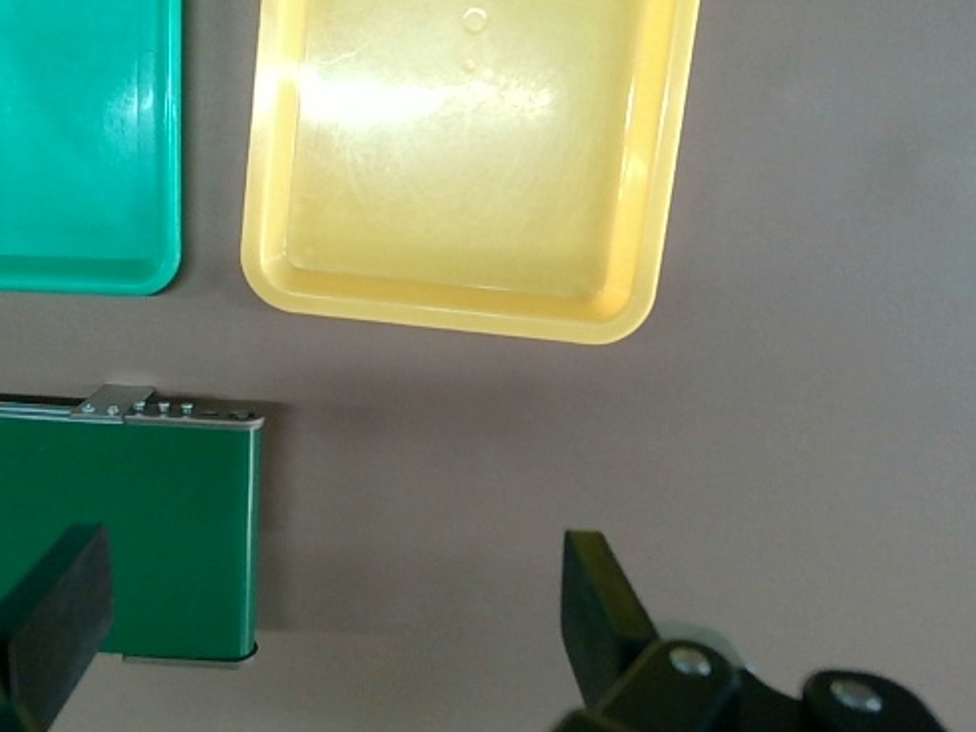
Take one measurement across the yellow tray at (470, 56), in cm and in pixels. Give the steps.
Actual span ≈ 26.5 cm
Edge pixels: (258, 28), (689, 74)
Span in the image = √((689 - 258)² + (74 - 28)²) = 433 px
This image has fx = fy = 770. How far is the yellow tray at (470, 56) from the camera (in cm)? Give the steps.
Depth = focal length × actual span / span in the image = 770 × 26.5 / 433 = 47.1 cm
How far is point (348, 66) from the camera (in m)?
0.497
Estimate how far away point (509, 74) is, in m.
0.497
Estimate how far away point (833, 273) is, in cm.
51.4
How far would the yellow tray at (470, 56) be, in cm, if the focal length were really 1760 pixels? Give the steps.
Depth = focal length × actual span / span in the image = 1760 × 26.5 / 433 = 107.7 cm
